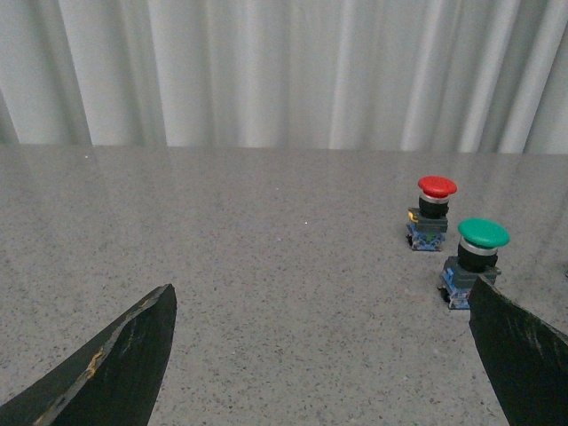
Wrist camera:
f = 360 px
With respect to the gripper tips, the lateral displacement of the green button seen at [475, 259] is 15 centimeters right.
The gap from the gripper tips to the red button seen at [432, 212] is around 30 centimeters.
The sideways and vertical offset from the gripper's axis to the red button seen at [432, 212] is 15 centimeters right and 11 centimeters down.
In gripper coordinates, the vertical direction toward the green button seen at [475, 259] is down.
